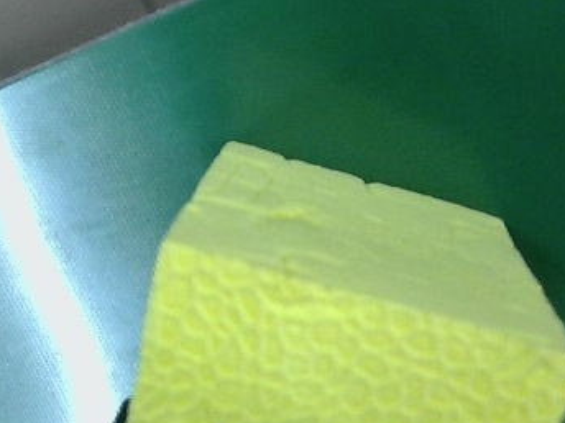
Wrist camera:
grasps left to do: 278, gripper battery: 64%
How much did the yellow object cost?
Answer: Can't tell from the photo.
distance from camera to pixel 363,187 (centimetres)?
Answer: 15.3cm
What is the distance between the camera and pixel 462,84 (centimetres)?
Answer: 15.2cm
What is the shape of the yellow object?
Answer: It is a blocky shape with flat faces and straight edges.
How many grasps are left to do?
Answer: 278 grasps
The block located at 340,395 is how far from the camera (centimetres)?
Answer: 11.6cm
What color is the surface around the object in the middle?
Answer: Green
